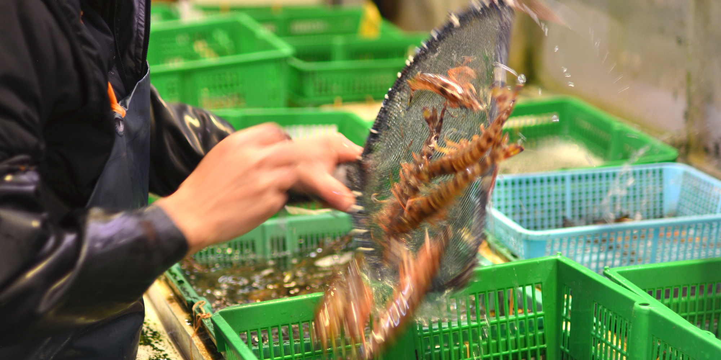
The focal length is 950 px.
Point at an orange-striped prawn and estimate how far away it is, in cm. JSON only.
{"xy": [447, 191], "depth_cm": 97.2}
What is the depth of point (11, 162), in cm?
80.1
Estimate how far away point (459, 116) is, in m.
1.066
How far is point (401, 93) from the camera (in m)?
1.135
